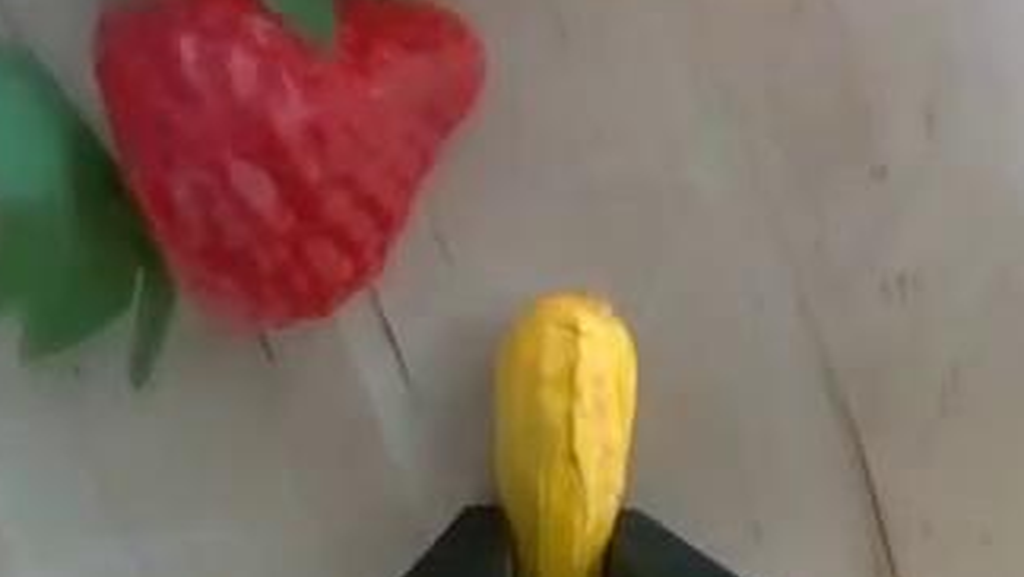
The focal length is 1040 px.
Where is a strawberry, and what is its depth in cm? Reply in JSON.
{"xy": [277, 131], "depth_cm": 7.6}
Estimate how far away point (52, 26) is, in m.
0.104
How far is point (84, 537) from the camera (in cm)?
11.2
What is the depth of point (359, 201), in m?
0.083
